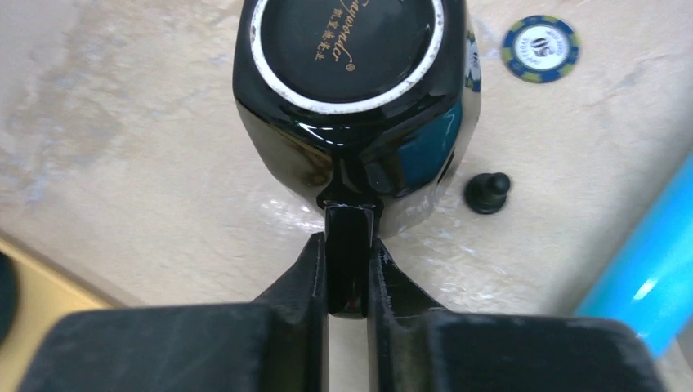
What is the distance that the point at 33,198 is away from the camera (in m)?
0.216

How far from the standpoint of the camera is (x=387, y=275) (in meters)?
0.100

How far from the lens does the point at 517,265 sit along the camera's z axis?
0.576 ft

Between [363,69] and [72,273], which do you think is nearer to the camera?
[363,69]

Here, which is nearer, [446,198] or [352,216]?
[352,216]

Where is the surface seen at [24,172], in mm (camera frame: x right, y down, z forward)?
(-207, -18, 221)

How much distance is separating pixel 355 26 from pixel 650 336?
157 millimetres

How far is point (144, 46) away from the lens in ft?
0.743

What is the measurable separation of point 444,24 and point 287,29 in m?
0.042

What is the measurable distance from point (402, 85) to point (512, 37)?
0.480 ft

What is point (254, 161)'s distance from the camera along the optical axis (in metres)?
0.203

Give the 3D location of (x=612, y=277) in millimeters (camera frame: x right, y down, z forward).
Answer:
(110, 32, 149)

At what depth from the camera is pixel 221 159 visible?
0.205 meters

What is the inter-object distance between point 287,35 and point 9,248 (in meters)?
0.233

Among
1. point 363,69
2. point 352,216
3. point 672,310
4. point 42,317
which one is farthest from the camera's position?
point 42,317

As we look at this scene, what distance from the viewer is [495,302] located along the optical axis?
17.4cm

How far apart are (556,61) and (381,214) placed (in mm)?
149

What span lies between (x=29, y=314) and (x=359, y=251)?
0.212 metres

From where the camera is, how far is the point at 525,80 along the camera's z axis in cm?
19.1

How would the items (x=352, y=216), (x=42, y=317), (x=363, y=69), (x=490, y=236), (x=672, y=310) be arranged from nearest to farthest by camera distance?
1. (x=363, y=69)
2. (x=352, y=216)
3. (x=672, y=310)
4. (x=490, y=236)
5. (x=42, y=317)

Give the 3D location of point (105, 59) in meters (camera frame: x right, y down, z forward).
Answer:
(-0.161, -0.092, 0.228)

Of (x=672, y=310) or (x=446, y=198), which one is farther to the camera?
(x=446, y=198)

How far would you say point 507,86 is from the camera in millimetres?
192
